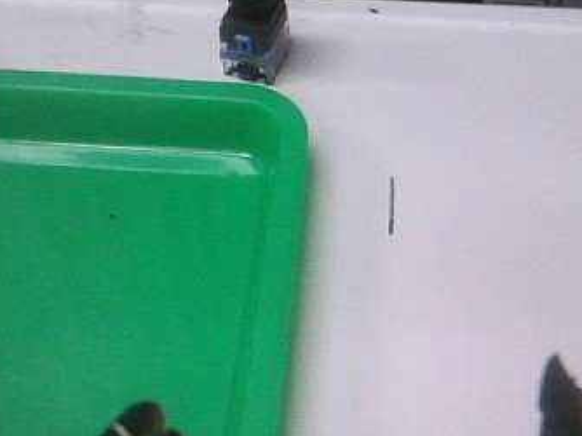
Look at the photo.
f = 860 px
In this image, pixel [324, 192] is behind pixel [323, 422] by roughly 0.081 metres.
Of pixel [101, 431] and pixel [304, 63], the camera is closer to pixel [101, 431].
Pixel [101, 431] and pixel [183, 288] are 0.074 metres apart.
